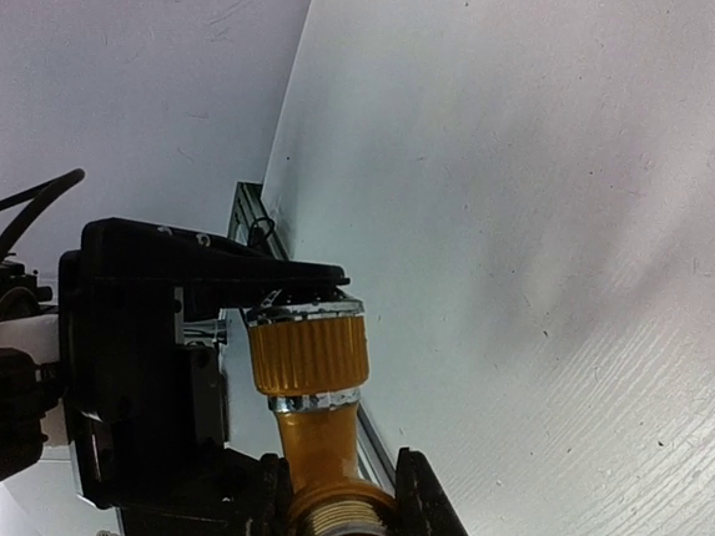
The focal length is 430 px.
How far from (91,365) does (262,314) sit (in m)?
0.064

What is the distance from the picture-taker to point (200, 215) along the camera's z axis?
66.8 centimetres

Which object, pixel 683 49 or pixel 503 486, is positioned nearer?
pixel 683 49

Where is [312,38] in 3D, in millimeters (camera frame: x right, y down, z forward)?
(-56, -297, 498)

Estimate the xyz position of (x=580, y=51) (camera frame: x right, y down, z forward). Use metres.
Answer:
(0.116, -0.110, 0.181)

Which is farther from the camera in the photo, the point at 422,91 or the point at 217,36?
the point at 217,36

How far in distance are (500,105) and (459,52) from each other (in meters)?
0.060

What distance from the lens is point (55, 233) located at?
57.6 cm

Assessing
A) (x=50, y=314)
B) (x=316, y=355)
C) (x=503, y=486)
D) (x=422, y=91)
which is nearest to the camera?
(x=316, y=355)

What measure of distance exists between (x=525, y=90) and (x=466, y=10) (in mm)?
89

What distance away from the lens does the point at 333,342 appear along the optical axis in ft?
0.399

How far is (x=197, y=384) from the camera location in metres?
0.163

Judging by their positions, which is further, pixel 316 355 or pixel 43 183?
pixel 43 183

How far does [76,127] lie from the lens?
501mm

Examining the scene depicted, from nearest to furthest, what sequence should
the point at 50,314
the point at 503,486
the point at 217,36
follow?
the point at 50,314
the point at 503,486
the point at 217,36

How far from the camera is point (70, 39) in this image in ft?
1.399

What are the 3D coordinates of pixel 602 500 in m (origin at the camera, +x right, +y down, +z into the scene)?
(0.120, 0.113, 0.166)

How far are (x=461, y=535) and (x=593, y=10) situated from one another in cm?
23.1

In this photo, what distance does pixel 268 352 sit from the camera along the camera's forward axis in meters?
0.121

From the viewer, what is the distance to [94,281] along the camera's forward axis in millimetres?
124

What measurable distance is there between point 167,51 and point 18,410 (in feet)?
1.806

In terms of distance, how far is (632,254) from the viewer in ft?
0.542

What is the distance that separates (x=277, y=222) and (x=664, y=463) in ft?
1.755
